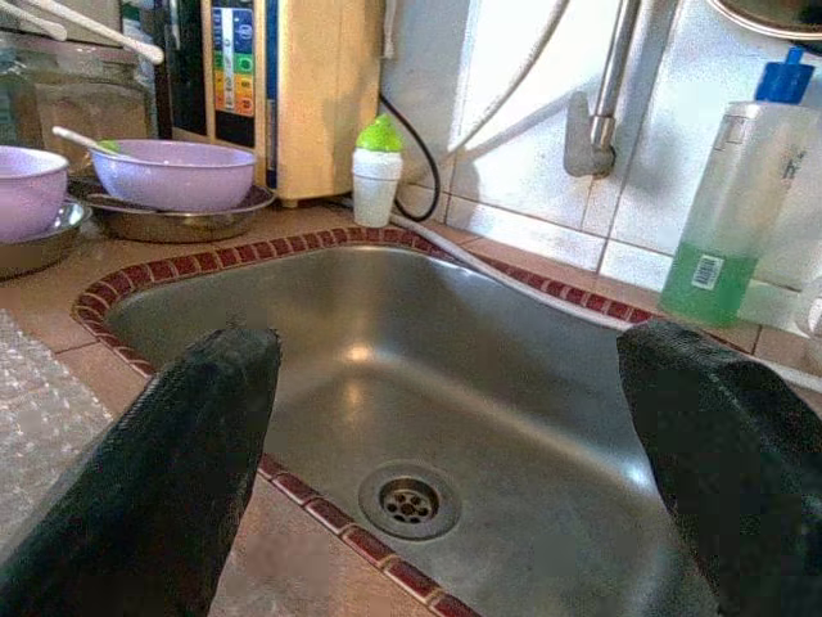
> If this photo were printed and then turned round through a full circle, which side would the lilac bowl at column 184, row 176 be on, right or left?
left
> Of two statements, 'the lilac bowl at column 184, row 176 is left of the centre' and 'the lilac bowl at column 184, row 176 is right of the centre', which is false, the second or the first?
the second
